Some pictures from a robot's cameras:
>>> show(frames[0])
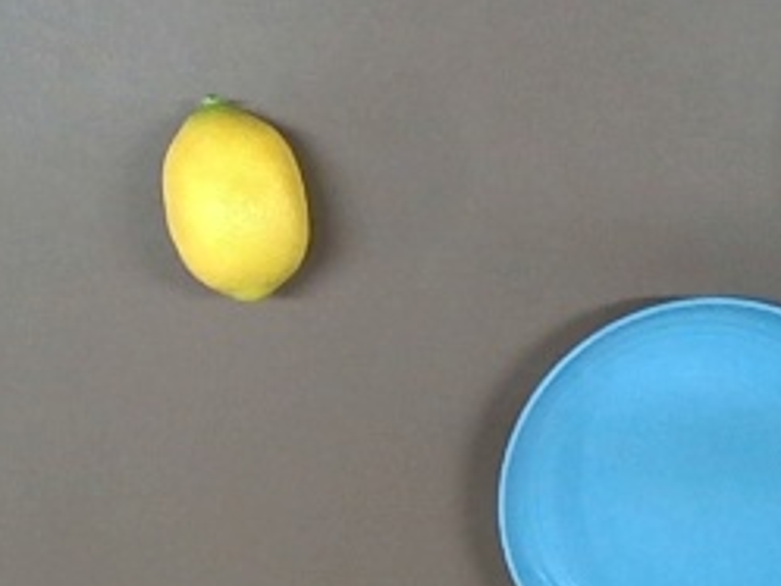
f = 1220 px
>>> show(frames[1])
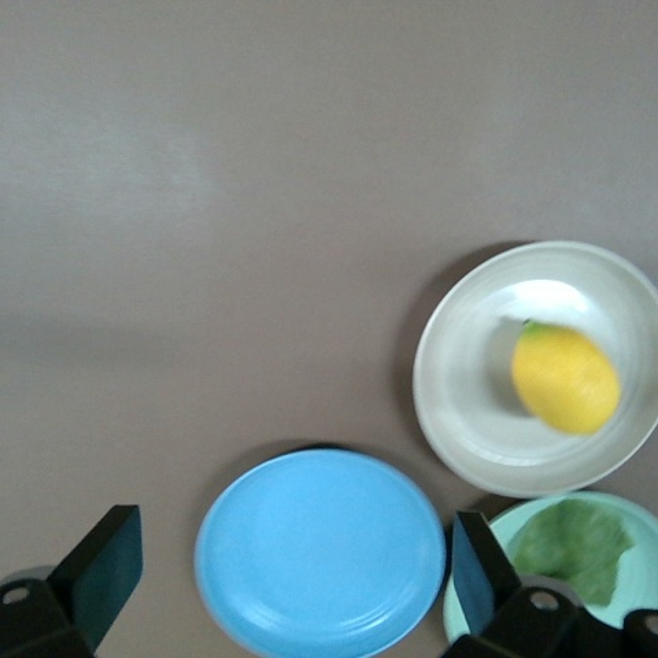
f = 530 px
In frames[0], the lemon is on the left.
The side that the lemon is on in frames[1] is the right.
